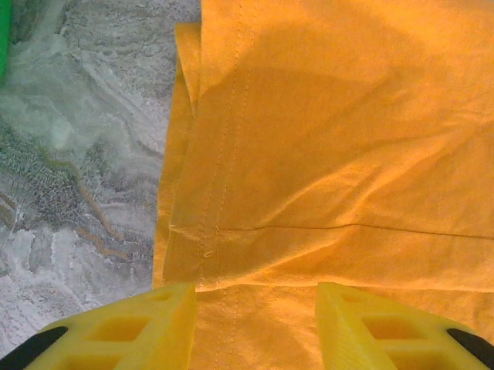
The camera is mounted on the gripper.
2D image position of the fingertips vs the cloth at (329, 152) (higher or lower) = lower
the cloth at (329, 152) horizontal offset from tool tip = right: 0.033 metres
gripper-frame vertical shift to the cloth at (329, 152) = up: 0.027 metres
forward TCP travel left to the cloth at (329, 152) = 0.058 metres
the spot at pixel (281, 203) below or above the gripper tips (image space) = above
